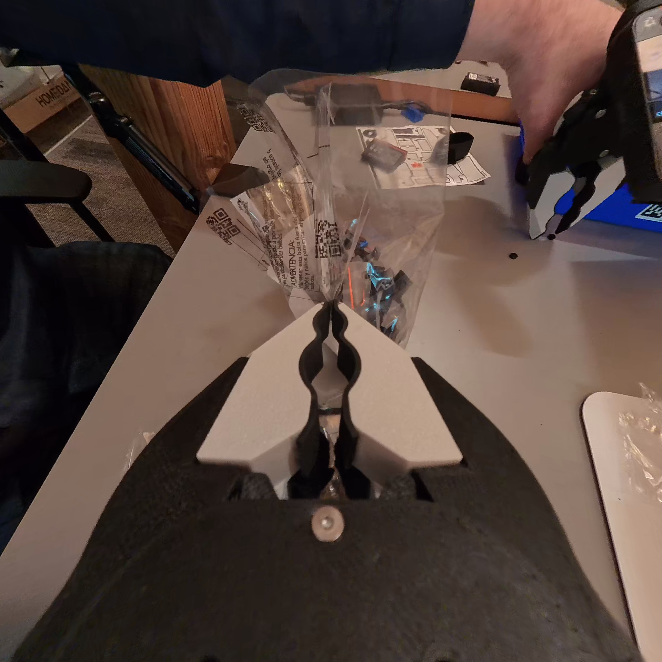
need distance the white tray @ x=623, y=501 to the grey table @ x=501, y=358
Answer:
About 5 inches.
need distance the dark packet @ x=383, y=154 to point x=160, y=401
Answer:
About 16 inches.
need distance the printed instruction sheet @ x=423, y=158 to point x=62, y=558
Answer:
About 22 inches.
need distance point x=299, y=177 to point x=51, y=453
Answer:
About 16 inches.
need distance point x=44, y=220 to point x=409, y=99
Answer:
About 67 inches.
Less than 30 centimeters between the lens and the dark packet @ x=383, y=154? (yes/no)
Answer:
No.
